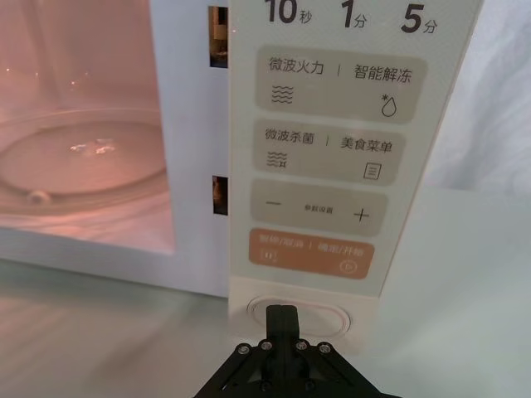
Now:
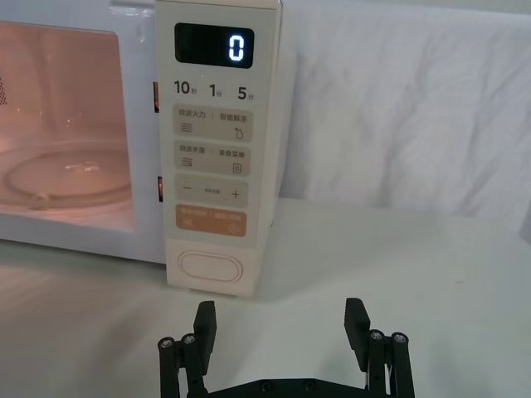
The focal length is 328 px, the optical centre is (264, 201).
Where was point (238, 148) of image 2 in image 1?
[382, 134]
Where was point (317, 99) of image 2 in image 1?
hidden
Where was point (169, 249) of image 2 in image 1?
[235, 291]
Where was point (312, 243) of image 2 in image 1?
[405, 248]
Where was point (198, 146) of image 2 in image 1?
[302, 131]
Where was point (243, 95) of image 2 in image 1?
[414, 24]
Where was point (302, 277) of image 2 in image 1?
[409, 306]
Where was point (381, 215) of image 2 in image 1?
[479, 203]
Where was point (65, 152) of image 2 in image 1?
[71, 126]
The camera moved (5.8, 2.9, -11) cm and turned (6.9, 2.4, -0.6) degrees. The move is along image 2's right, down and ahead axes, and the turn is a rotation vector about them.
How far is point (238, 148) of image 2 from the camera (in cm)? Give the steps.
Same point in image 1: (382, 134)
Lens distortion: small
With the camera's turn undone = (382, 134) rotated by (-6.9, -2.4, 0.6) degrees = (365, 176)
Shift in x = 365 − 238 = 127 px
Pixels from centre = 365 − 264 = 101 px
Depth = (focal length × move right − pixels from centre × move ahead) / shift = (328 × 5.8 − 101 × (-11)) / 127 = (1902.4 − (-1111)) / 127 = 3013.4 / 127 = 23.7 cm
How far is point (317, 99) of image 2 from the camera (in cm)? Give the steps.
Same point in image 1: hidden, so can't triangulate
Depth ≈ 53.7 cm
